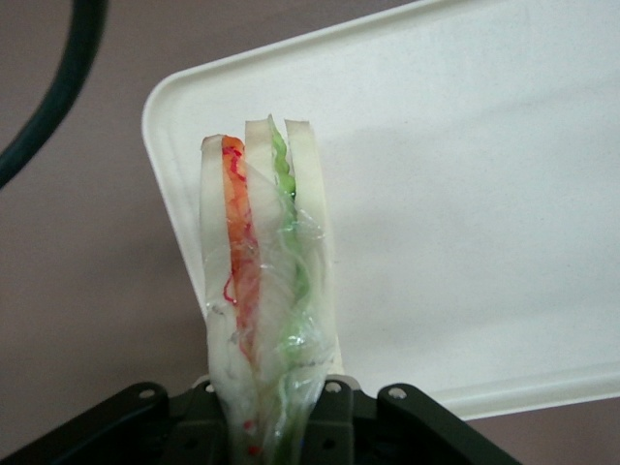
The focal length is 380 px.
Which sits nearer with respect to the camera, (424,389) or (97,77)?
(97,77)

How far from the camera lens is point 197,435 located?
0.291ft

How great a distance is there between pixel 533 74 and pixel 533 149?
0.141 ft

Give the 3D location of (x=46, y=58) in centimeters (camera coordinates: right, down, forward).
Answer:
(-16.7, -11.2, 23.4)

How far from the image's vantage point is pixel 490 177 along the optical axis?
0.231 metres

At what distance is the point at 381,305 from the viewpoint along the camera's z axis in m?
0.256

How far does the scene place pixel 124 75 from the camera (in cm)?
23.3

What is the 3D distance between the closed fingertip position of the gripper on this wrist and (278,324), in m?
0.055

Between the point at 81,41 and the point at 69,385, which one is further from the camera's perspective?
the point at 69,385

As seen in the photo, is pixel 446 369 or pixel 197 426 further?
pixel 446 369

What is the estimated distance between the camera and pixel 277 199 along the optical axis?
136 mm

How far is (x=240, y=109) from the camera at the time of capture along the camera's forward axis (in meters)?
0.230

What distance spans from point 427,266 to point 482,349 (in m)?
0.073

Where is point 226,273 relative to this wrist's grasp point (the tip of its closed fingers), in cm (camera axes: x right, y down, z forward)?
(-1.6, -4.0, -3.9)

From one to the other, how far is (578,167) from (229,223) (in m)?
0.216

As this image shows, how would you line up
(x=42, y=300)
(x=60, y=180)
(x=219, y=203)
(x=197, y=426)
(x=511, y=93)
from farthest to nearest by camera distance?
(x=42, y=300), (x=60, y=180), (x=511, y=93), (x=219, y=203), (x=197, y=426)

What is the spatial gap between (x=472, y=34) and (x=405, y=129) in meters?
0.063

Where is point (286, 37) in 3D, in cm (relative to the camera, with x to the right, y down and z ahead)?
(-1.6, -11.8, 22.1)

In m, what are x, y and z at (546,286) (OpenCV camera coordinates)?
(0.154, 0.032, 0.246)

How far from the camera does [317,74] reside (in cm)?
22.3

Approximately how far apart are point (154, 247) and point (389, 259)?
0.161 meters

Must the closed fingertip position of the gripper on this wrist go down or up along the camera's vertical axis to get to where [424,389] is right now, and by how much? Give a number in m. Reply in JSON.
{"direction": "down", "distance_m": 0.057}

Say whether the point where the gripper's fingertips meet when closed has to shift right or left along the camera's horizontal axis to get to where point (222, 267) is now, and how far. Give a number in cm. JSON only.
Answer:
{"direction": "left", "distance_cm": 1.8}

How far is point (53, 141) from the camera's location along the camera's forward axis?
24.7 cm

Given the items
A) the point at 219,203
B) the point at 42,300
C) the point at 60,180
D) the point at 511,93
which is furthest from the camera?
the point at 42,300

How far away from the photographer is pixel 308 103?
227 millimetres

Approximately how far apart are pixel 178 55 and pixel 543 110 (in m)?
0.221
